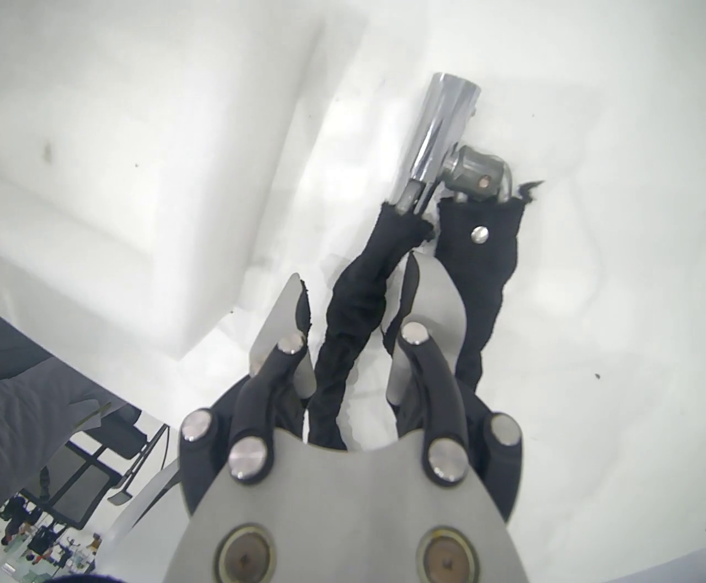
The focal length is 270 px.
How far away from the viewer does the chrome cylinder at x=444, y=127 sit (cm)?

9.2 centimeters

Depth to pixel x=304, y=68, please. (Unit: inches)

4.0 inches

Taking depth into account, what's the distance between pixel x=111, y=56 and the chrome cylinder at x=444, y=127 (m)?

0.145 meters

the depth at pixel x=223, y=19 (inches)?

2.6 inches

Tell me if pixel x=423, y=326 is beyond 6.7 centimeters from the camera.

Yes

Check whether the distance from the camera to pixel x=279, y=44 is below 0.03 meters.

No

